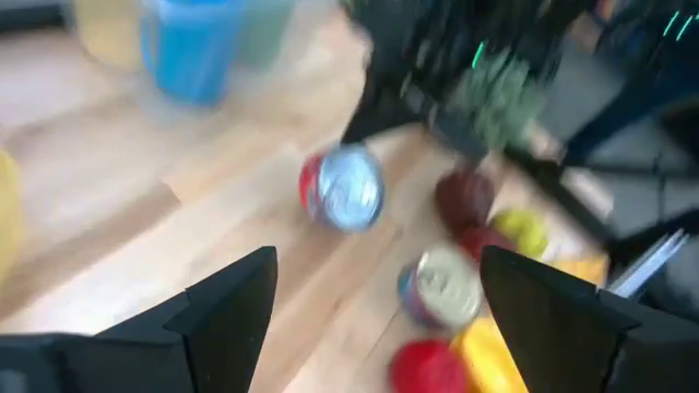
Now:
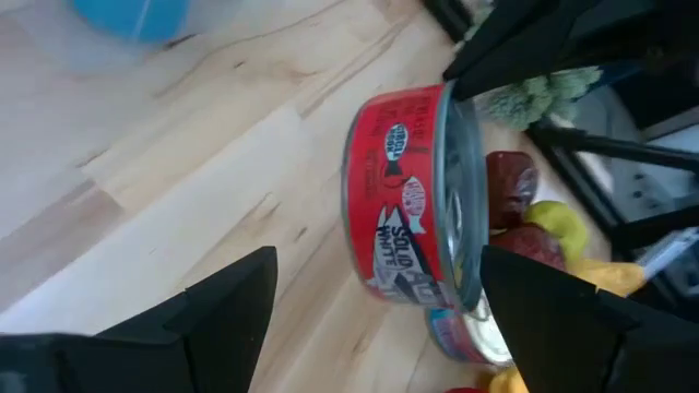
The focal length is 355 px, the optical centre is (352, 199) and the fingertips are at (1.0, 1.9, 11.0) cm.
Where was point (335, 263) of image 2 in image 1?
[322, 243]
